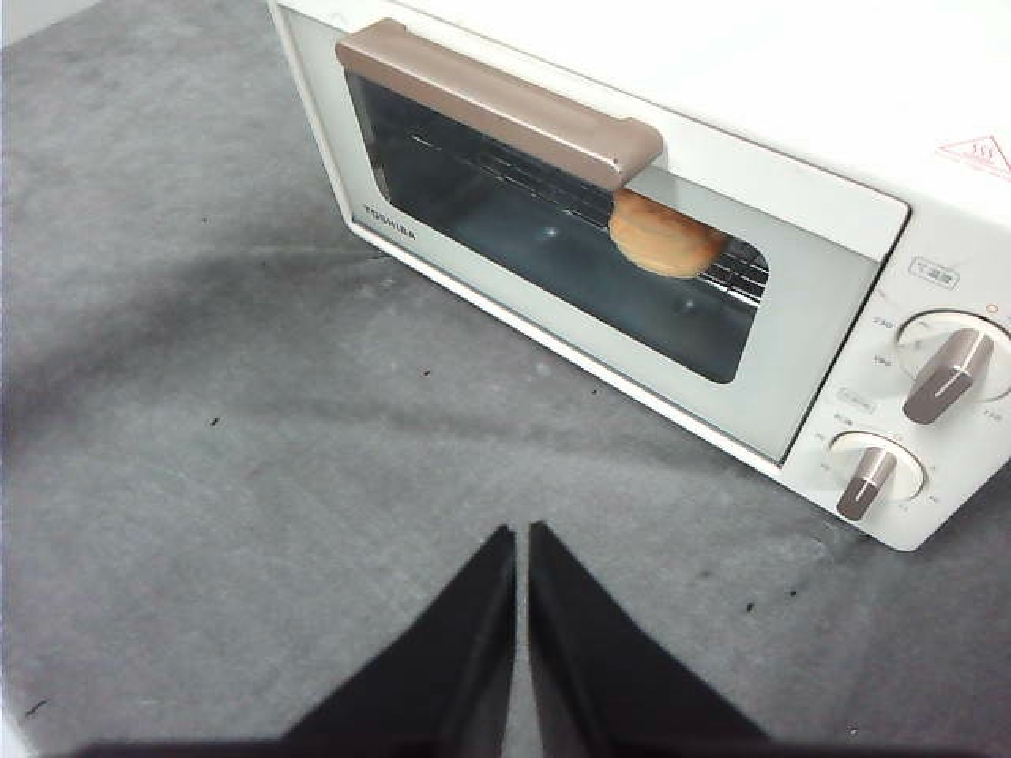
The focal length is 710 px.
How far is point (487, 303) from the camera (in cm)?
42.2
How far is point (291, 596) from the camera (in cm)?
34.9
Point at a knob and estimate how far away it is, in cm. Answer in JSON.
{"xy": [875, 469], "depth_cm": 27.2}
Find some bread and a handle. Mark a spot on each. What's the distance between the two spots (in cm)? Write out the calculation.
Bread: at (657, 237), depth ≈ 31.2 cm
Handle: at (594, 146), depth ≈ 23.2 cm
Gap across the image ≈ 3.9 cm
Depth gap = 31.2 - 23.2 = 8.0 cm
Distance = √(gap across the image² + depth gap²) = √(3.9² + 8.0²) = 8.9 cm
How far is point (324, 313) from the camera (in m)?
0.45
